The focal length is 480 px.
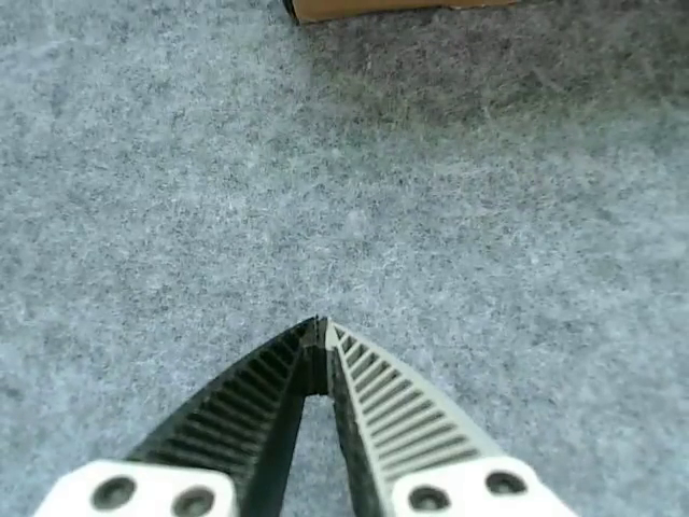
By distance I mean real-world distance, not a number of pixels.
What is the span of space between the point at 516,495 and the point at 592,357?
0.08 meters

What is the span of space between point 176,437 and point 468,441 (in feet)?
0.17

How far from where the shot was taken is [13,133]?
0.16 m

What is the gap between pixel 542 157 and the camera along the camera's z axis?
143 millimetres

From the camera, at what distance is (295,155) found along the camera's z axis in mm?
150

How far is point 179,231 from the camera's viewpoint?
15.0cm

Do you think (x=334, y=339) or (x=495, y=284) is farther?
(x=495, y=284)

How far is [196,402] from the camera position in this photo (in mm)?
95

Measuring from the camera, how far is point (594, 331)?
0.441ft

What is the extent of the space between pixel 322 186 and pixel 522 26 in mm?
79

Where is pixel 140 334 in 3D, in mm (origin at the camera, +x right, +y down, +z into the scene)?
(-61, 23, 146)

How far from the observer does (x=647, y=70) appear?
0.14m

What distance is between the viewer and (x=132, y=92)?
0.516ft

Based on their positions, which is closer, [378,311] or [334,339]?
[334,339]

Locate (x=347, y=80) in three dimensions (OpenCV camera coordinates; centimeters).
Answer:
(0.1, -5.5, 15.2)

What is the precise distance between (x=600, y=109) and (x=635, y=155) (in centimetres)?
1.7

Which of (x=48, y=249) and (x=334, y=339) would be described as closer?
(x=334, y=339)

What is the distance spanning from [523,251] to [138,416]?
0.12 m

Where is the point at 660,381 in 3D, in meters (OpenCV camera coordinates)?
(0.085, 0.034, 0.131)

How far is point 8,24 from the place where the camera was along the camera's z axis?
16.5cm
